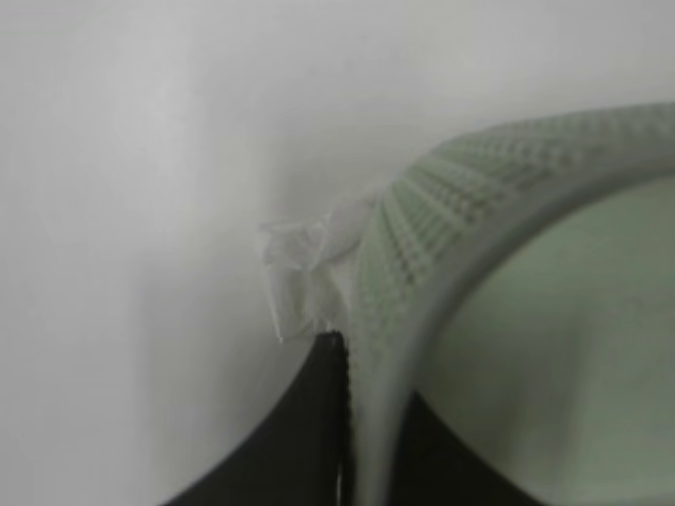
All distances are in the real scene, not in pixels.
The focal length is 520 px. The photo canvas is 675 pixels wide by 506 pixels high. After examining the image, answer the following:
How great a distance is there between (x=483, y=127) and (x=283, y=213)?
0.272 ft

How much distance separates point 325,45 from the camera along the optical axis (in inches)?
7.25

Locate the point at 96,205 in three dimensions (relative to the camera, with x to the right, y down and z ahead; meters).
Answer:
(-0.086, -0.012, 0.183)

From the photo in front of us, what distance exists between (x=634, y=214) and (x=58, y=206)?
185 mm

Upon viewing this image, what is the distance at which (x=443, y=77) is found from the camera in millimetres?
192

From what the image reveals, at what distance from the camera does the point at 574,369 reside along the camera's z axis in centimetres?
15.8

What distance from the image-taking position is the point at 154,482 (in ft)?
0.68

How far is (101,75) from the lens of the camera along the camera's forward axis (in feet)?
0.57

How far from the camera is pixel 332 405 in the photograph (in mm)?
88

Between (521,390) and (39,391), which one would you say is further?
(39,391)

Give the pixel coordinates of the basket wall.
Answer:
(421,242)

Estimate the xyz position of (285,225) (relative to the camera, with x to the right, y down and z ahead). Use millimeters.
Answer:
(-21, -5, 192)

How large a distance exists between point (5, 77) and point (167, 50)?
52mm

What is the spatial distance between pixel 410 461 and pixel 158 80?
0.506 ft

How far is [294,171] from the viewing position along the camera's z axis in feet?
0.63

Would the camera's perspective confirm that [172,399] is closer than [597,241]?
No

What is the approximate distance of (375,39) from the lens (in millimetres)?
186

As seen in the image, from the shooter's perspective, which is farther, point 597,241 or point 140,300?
point 140,300
